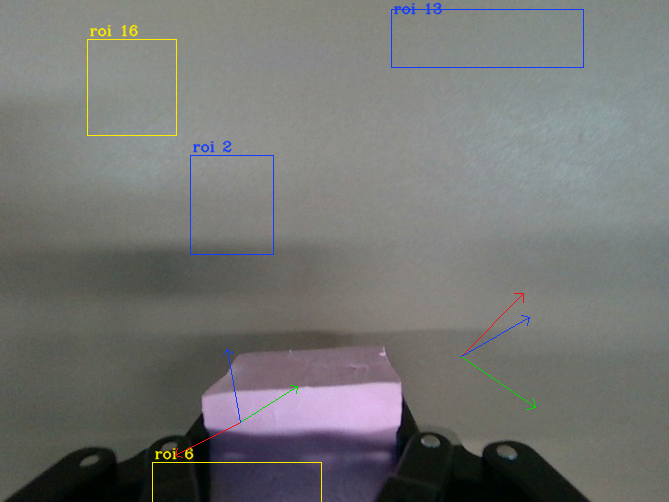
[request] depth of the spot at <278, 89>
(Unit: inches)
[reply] 8.4 inches.
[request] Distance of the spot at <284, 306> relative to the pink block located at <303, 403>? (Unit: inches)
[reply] 4.4 inches.
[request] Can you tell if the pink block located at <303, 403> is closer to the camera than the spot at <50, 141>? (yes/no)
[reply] Yes.
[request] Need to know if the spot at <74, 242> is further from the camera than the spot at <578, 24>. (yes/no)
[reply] Yes.
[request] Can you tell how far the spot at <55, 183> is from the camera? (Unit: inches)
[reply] 9.0 inches.
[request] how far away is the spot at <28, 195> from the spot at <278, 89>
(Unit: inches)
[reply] 6.2 inches.
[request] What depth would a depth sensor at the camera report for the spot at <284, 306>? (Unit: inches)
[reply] 8.8 inches.
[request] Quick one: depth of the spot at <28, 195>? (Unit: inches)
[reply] 9.1 inches.
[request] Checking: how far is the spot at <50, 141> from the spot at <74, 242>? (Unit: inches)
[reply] 2.3 inches.
